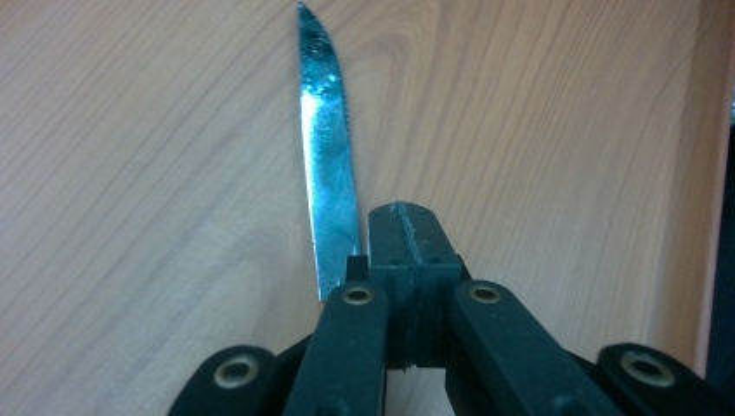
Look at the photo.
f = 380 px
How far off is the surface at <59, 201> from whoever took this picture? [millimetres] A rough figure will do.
108 millimetres
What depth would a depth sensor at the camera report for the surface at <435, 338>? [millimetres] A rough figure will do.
75 millimetres
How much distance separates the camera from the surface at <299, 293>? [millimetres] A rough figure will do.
107 millimetres
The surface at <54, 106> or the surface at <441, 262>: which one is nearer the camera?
the surface at <441, 262>
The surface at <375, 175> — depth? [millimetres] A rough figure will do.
123 millimetres
